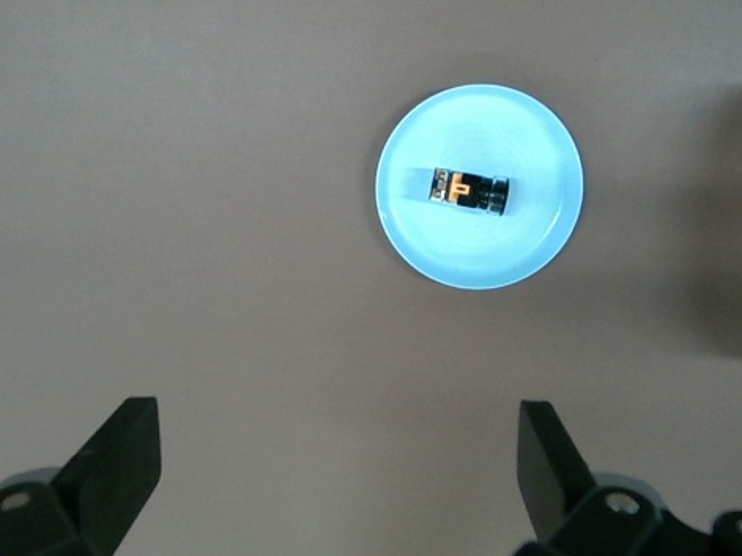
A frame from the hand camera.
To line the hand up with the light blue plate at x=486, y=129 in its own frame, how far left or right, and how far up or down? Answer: Go 10.9 cm right and 9.5 cm up.
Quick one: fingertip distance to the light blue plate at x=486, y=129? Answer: That's about 42.8 cm.
